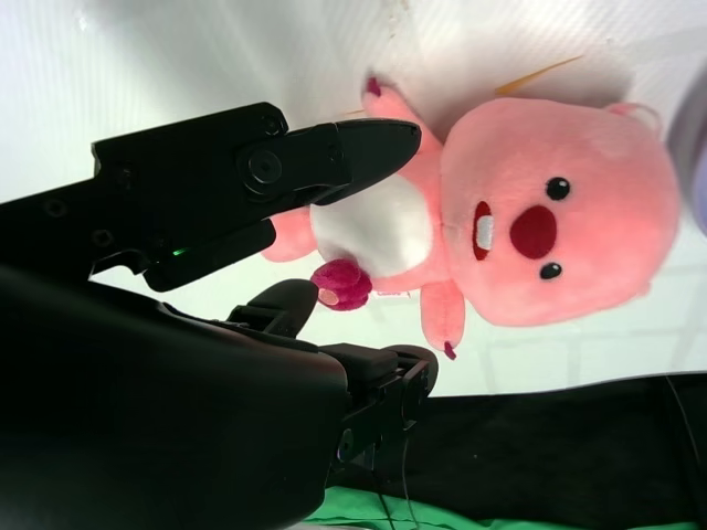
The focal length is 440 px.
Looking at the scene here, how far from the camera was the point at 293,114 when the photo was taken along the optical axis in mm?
254

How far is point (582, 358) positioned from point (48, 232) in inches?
17.87

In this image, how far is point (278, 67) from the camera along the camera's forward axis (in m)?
0.233

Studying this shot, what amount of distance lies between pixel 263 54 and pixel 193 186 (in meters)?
0.181

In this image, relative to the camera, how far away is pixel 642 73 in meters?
0.216

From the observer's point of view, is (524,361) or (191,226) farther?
(524,361)

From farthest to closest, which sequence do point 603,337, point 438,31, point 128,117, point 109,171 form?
point 603,337 > point 128,117 > point 438,31 > point 109,171

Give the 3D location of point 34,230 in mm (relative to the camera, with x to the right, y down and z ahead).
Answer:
(-47, -6, 63)

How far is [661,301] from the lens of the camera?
34.6 centimetres

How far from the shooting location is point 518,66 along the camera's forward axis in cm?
22.0

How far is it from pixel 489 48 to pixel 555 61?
0.034 m

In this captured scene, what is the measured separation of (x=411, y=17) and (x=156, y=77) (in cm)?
14.4

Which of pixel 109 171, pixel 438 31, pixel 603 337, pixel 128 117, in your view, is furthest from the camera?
pixel 603 337

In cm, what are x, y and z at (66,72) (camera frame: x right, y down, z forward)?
(-16.5, -11.2, 24.5)

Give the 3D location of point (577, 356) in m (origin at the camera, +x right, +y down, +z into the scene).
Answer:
(0.213, 0.085, 0.418)

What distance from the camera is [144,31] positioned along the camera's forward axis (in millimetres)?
224

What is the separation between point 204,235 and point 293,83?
0.605 ft

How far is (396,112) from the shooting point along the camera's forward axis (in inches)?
9.13

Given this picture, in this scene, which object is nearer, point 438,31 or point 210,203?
point 210,203

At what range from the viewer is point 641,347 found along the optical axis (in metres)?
0.397

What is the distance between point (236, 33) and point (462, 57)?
11.6 centimetres

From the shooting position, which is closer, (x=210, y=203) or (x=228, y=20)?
(x=210, y=203)

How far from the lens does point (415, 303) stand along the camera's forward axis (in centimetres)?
38.1
